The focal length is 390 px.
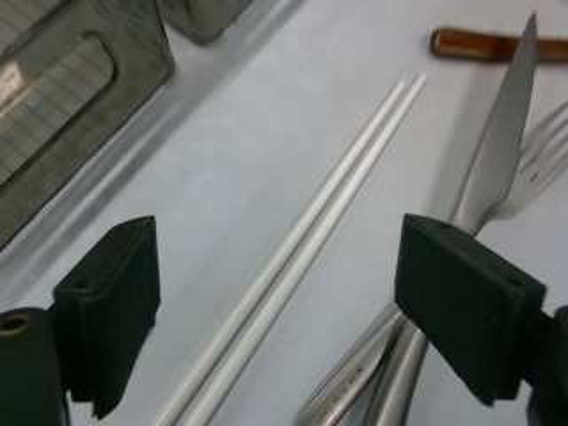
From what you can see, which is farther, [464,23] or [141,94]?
[464,23]

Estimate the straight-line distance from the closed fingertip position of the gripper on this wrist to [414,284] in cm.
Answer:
3.8

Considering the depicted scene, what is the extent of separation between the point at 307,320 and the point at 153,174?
0.339 ft

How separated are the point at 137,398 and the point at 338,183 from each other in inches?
5.31

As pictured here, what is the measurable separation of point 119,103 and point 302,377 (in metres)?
0.152

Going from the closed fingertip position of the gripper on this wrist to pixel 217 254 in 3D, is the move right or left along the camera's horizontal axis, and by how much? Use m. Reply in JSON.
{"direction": "left", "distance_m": 0.031}

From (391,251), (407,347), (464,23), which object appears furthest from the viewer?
(464,23)

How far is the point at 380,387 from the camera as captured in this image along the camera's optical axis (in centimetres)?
16.2

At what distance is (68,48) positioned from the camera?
0.135m

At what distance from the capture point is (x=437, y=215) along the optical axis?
19.1 centimetres

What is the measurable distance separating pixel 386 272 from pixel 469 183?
55mm

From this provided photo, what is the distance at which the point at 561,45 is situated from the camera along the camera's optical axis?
209mm

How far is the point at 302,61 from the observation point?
0.695 ft

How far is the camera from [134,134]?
195 mm

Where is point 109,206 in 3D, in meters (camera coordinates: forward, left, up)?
(0.184, 0.087, 0.003)

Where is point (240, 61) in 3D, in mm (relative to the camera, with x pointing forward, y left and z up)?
(210, 24, 83)

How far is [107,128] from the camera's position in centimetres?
18.3

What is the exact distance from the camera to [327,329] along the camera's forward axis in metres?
0.174

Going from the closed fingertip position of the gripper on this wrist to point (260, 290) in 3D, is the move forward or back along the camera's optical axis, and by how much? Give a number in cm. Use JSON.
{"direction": "forward", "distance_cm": 6.4}

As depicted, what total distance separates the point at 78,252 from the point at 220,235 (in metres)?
0.069

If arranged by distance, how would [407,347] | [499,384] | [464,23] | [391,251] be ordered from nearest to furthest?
1. [499,384]
2. [407,347]
3. [391,251]
4. [464,23]

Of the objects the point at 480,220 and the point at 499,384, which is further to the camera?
the point at 480,220

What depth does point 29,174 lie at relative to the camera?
0.514 feet

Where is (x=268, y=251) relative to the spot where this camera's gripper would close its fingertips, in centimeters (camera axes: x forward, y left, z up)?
(6.9, 0.6, -1.0)

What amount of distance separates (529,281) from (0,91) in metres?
0.158

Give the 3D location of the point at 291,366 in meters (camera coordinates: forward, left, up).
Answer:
(0.169, -0.003, -0.067)
